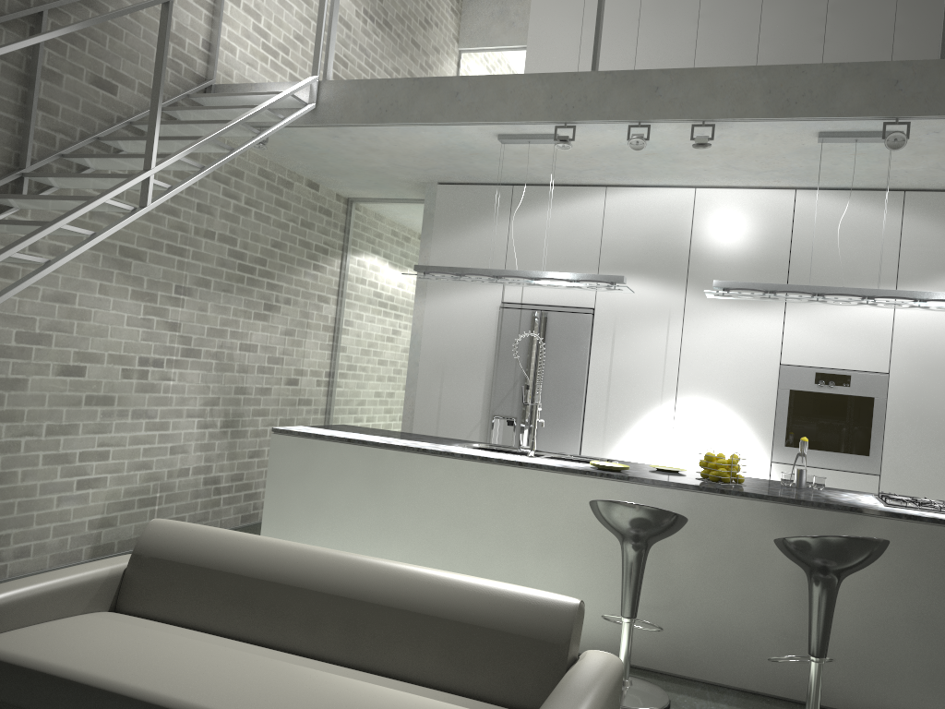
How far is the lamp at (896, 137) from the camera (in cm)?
431.7
